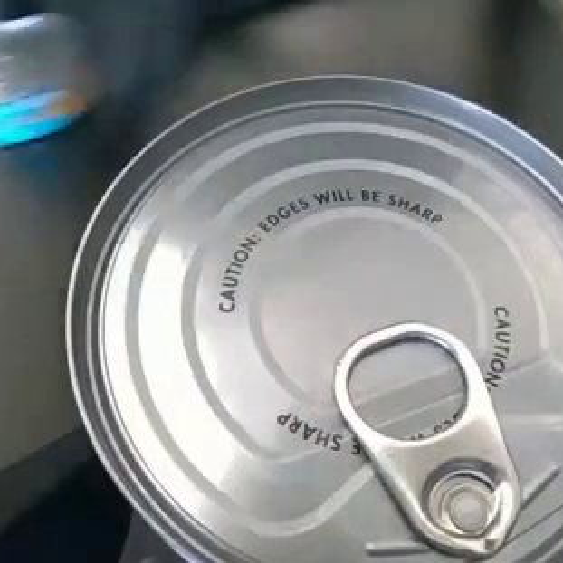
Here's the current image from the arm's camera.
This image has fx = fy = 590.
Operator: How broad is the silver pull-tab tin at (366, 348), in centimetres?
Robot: about 1.8 cm
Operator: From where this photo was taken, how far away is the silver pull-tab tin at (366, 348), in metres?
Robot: about 0.081 m
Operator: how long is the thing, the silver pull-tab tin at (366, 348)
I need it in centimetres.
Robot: about 3.2 cm
